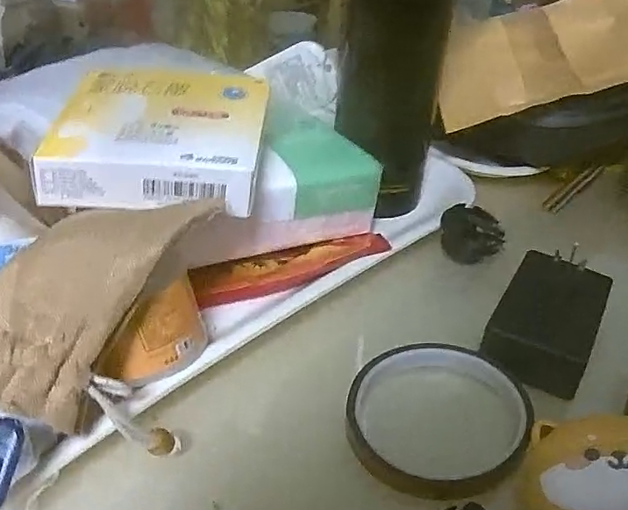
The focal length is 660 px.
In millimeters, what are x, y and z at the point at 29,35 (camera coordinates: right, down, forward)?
(-344, -270, 695)

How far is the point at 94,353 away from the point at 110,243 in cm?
4.9

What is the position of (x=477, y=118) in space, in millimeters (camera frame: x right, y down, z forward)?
(108, -97, 435)

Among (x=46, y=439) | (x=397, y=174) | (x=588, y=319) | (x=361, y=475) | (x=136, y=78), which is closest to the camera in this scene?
(x=46, y=439)

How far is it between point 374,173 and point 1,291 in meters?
0.217

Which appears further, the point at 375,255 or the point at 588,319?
the point at 375,255

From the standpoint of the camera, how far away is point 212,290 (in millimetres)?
355

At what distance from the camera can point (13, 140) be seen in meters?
0.366

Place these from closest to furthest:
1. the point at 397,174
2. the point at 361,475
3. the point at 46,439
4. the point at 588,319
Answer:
the point at 46,439
the point at 361,475
the point at 588,319
the point at 397,174

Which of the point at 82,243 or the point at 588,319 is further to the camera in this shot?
the point at 588,319

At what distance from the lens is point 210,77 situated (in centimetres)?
36.9

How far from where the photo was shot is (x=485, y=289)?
1.249 feet

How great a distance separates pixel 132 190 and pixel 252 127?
0.069 meters

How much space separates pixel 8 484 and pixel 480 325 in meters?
0.255

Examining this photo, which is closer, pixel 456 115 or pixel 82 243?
pixel 82 243

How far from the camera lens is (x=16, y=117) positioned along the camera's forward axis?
36.8 cm

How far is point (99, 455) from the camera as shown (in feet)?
0.909

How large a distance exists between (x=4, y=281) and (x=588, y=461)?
0.252 meters

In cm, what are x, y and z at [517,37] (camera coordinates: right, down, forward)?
(14.3, -16.8, 45.4)

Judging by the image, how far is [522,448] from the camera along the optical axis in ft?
0.895

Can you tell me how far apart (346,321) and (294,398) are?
6.2 centimetres

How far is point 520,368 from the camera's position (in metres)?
0.312

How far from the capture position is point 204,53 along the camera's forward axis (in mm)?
451
